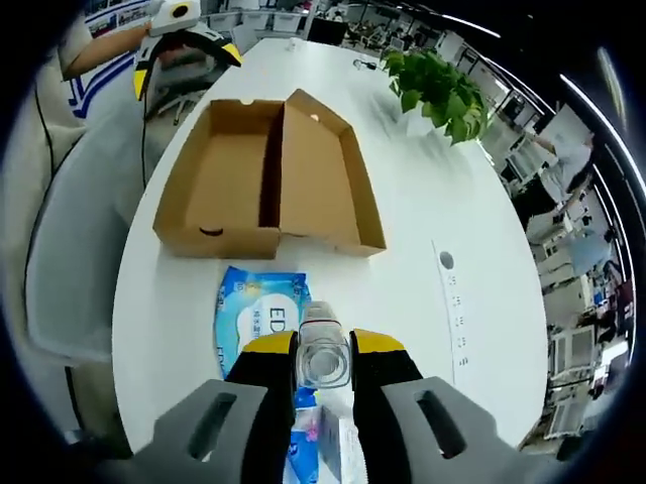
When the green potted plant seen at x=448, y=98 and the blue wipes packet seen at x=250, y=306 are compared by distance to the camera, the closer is the blue wipes packet.
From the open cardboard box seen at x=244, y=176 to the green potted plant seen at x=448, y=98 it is 21.2 inches.
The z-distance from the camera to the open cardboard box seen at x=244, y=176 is 13.7 inches.
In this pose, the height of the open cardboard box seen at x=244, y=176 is 3.6 inches.
